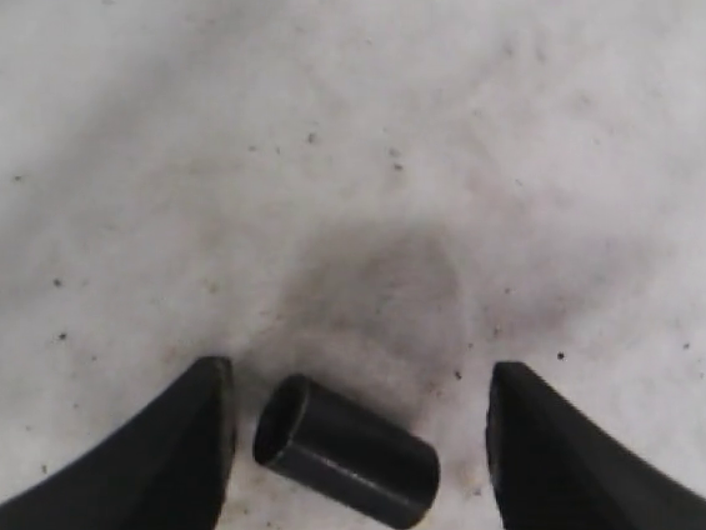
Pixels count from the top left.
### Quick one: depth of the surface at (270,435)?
0.115 m.

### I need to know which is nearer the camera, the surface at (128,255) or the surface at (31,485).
The surface at (31,485).

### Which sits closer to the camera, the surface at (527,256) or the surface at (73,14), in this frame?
The surface at (73,14).

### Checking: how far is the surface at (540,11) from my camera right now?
0.121 m.

